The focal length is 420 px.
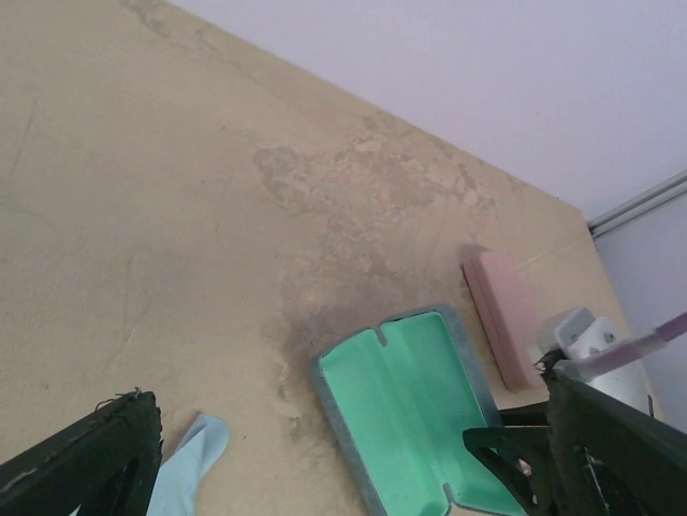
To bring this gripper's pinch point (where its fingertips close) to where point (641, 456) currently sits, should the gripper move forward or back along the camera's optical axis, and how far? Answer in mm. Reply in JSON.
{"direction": "back", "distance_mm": 31}

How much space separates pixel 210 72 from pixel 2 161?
222mm

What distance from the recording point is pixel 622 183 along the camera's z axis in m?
0.751

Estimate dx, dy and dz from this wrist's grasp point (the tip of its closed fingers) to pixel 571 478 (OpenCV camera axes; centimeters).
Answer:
(4.5, 1.1, -1.1)

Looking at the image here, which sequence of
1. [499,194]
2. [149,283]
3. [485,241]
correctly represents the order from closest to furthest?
1. [149,283]
2. [485,241]
3. [499,194]

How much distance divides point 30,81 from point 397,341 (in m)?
0.357

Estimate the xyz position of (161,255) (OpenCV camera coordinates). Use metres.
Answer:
(-0.140, -0.003, 0.320)

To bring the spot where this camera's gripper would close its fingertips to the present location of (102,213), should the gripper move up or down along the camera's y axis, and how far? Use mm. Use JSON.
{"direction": "up", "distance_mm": 68}

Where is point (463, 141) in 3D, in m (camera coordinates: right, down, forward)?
(0.185, -0.185, 0.655)

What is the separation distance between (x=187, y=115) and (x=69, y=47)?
108mm

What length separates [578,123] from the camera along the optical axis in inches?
24.70

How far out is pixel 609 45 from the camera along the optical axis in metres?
0.520

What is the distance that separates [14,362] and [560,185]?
0.799 meters

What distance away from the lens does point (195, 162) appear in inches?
14.83

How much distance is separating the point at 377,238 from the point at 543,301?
28.9 cm

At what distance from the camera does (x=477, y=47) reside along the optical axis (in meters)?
0.519

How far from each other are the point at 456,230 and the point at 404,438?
297 millimetres

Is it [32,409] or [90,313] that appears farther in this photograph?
[90,313]

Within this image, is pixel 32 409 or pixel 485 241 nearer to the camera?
pixel 32 409

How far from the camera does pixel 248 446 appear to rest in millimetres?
290

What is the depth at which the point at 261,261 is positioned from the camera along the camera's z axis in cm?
36.6

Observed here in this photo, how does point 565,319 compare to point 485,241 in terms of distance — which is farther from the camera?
point 485,241

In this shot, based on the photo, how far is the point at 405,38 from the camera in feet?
1.662

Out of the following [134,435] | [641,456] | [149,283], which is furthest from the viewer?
[149,283]

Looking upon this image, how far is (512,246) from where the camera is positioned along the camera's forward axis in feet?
2.007

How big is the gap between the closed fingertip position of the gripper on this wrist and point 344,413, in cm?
23.7

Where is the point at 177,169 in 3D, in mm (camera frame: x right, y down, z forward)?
(-146, -78, 363)
